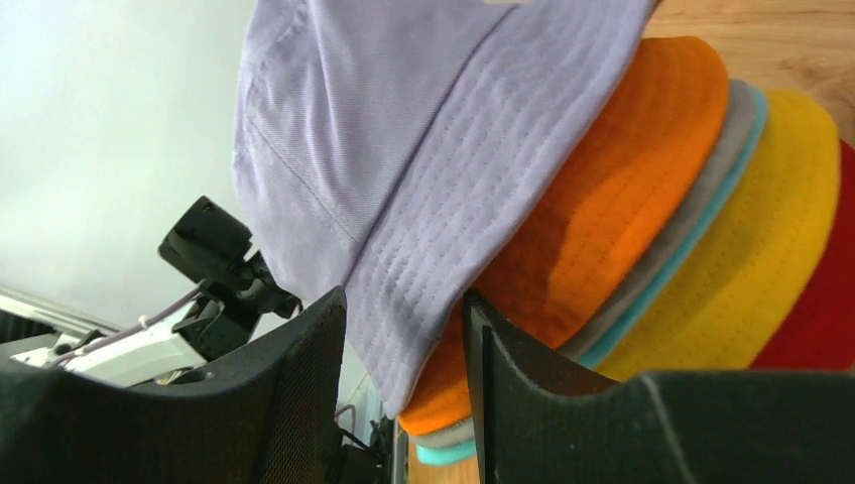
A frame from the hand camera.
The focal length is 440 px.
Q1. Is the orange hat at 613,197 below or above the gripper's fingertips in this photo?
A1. above

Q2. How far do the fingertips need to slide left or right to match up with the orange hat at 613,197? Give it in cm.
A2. 5.9 cm right

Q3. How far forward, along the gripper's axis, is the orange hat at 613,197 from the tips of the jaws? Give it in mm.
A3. 6 mm

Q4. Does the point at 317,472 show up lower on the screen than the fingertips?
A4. yes

